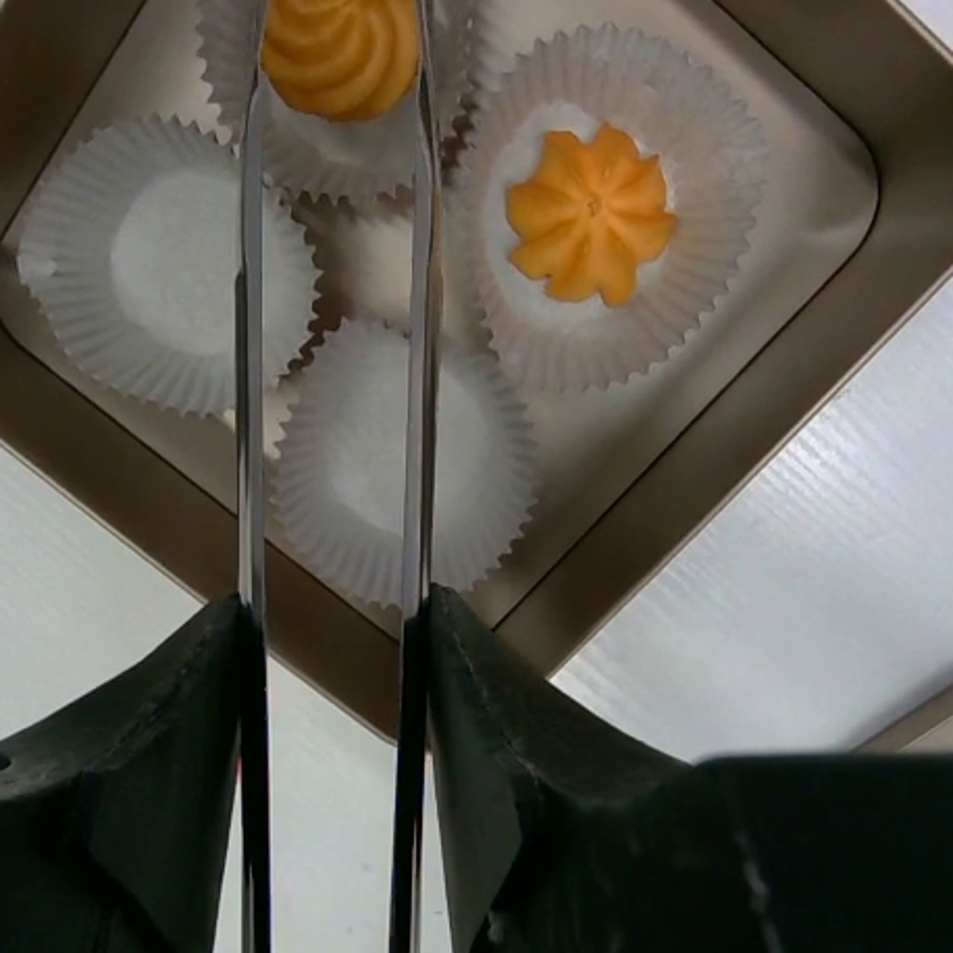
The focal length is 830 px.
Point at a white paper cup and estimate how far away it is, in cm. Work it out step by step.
Position in the image: (581, 80)
Opposite edges: (551, 389), (651, 39)
Apparent size = √((651 - 551)² + (389 - 39)²) = 364 px
True size ≈ 8.3 cm
Depth = focal length × true size / apparent size = 830 × 8.3 / 364 = 18.9 cm
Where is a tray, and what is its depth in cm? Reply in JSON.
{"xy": [891, 146], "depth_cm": 19.0}
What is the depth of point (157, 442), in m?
0.244
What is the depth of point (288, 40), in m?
0.182
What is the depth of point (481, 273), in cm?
21.6
